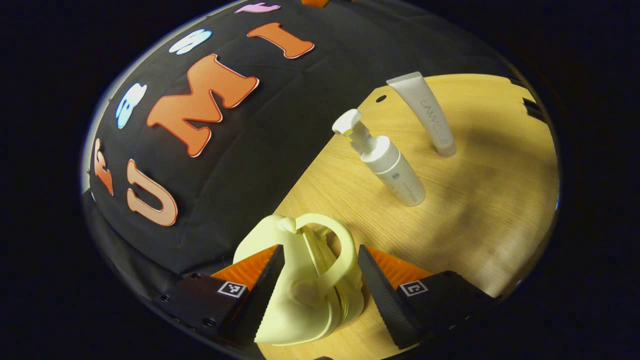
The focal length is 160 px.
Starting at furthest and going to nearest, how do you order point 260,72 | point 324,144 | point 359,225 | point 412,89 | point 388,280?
point 324,144, point 260,72, point 359,225, point 412,89, point 388,280

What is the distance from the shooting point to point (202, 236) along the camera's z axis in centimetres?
50.9

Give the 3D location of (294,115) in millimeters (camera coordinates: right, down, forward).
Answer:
(-91, -279, 541)

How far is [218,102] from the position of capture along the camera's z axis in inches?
15.19

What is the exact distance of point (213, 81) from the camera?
1.120 ft

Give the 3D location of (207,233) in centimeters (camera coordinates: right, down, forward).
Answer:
(-46.8, 24.3, 52.0)

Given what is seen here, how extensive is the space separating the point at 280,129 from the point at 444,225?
561 mm

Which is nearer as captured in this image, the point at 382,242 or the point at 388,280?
the point at 388,280

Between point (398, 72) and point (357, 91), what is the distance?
0.25 meters

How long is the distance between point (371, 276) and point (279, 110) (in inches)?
22.81

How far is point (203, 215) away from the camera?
500mm

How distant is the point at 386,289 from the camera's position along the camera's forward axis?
6.9 centimetres

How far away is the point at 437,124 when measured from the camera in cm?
17.1

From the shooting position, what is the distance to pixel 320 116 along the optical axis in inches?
23.54

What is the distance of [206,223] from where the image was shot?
1.679 feet

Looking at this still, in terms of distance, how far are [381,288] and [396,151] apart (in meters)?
0.15

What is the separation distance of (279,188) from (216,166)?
0.26 meters

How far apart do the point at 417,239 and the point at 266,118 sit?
1.857 feet

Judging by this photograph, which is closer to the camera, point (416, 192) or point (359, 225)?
point (416, 192)

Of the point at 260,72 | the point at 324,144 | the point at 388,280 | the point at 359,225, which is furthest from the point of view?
the point at 324,144

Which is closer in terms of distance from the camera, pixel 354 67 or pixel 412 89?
pixel 412 89

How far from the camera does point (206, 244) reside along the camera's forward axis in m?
0.52

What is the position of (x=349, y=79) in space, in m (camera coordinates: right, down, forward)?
(0.135, -0.511, 0.556)
